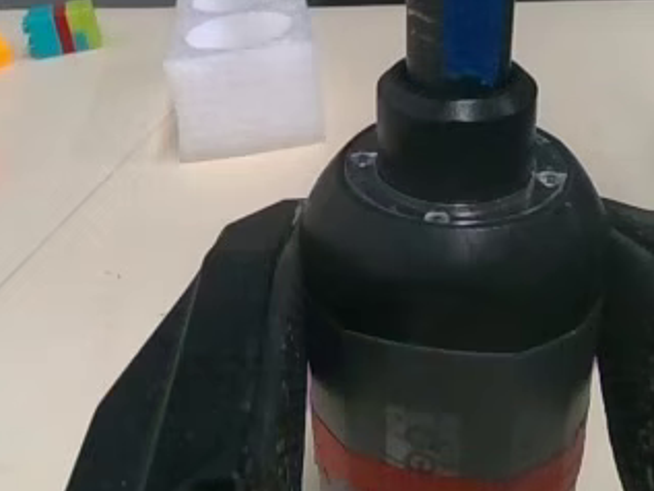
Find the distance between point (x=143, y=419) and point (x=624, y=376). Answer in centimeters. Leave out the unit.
4.7

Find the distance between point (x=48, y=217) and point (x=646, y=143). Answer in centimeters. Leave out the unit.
29.4

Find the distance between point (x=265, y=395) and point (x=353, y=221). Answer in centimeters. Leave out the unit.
1.9

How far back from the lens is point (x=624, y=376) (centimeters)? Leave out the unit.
8.4

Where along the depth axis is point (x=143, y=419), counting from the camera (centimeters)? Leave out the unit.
6.6

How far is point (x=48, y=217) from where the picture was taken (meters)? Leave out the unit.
0.416

